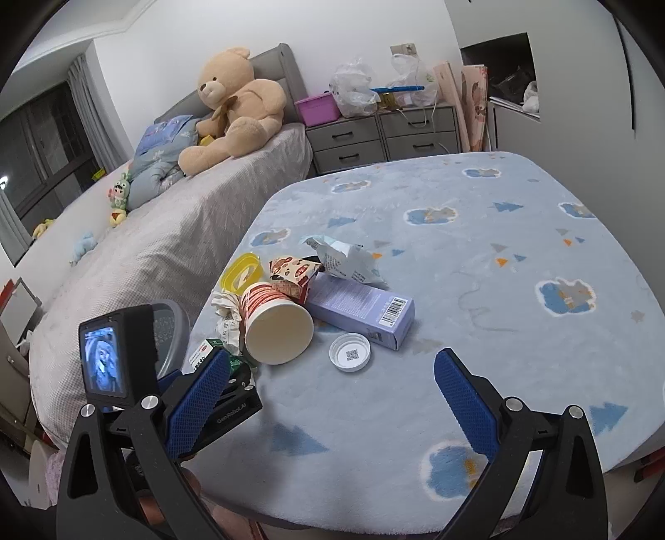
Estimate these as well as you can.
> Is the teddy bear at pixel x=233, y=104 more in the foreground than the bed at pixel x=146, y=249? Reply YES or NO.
NO
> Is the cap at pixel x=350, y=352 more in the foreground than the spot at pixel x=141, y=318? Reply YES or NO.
NO
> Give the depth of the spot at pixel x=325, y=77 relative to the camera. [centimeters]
Roughly 142.7 cm.
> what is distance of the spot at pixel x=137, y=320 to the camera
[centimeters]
Maybe 12.4 cm.
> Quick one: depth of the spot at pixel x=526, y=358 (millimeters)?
That's 180 mm.
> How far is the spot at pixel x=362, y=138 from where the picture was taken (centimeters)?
Its depth is about 139.1 cm.
